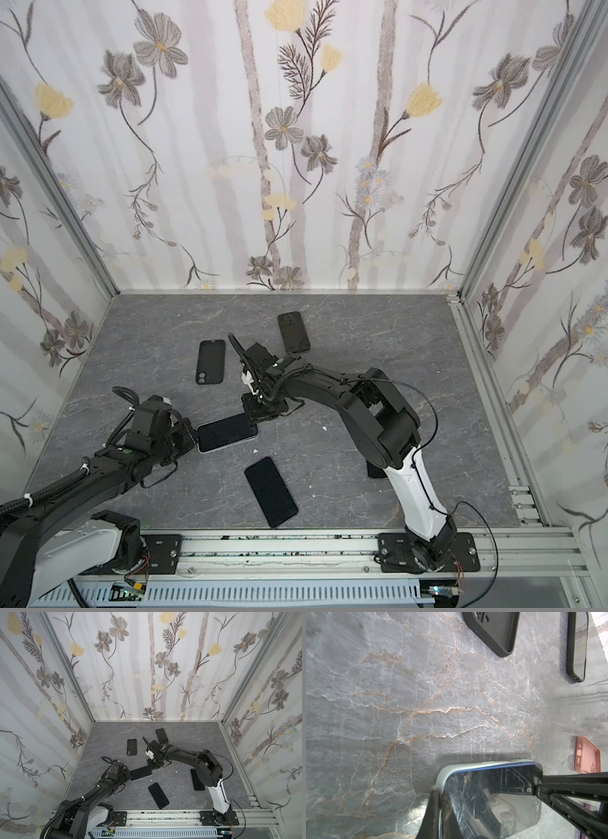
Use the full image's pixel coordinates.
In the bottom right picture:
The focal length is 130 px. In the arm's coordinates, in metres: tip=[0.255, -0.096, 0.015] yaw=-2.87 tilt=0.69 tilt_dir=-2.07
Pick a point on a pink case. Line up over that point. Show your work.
Pink case: pixel (586, 757)
Where the gripper would land: (431, 789)
Gap right in the image ≈ 0.411 m
Gap up in the image ≈ -0.022 m (as if seen from straight overhead; perspective puts the point's pixel above the landing spot)
Image right, in the arm's axes = (cos(yaw), sin(yaw)) = (cos(-2.87), sin(-2.87)) = (-0.963, -0.268)
Image up, in the arm's axes = (-sin(yaw), cos(yaw)) = (0.268, -0.963)
Move = gap right · image right + gap up · image up = 0.411 · (-0.963, -0.268) + (-0.022) · (0.268, -0.963) = (-0.402, -0.089) m
New position = tip + move = (0.255, -0.096) + (-0.402, -0.089) = (-0.147, -0.185) m
Length of the move = √((-0.402)² + (-0.089)²) = 0.412 m
Lined up before the move (within 0.02 m)? 0.412 ≥ 0.02, so no
